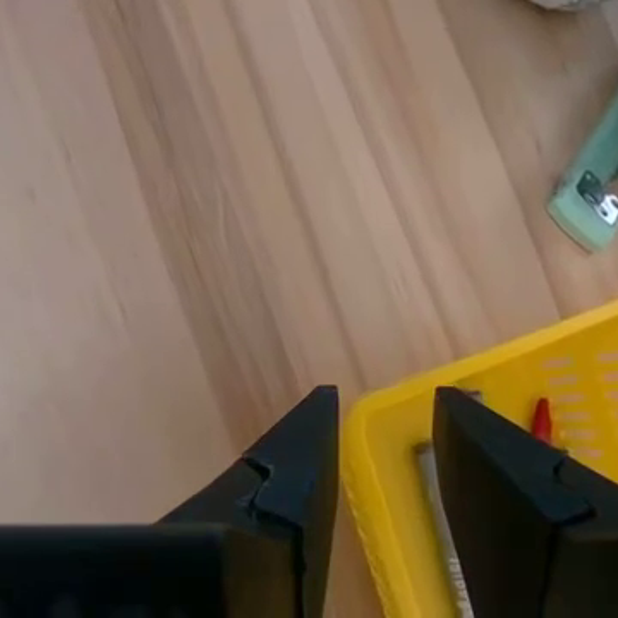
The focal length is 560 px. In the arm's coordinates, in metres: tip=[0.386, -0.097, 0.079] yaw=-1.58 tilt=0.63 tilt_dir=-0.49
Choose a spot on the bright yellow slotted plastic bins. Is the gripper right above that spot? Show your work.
Bright yellow slotted plastic bins: pixel (601, 428)
Going straight down, the gripper lands at: (343, 409)
Offset right in the picture ≈ 0.113 m
Offset up in the picture ≈ -0.006 m
Picture right, in the arm's axes = (cos(yaw), sin(yaw)) = (cos(-1.58), sin(-1.58)) = (-0.009, -1.000)
Picture up, in the arm's axes = (-sin(yaw), cos(yaw)) = (1.000, -0.009)
Move = offset right × picture right + offset up × picture up = 0.113 × (-0.009, -1.000) + (-0.006) × (1.000, -0.009) = (-0.007, -0.113) m
Target = tip + move = (0.386, -0.097) + (-0.007, -0.113) = (0.379, -0.210) m
Length of the move = √((-0.007)² + (-0.113)²) = 0.113 m
Lined up (within 0.02 m)? 0.113 ≥ 0.02, so no
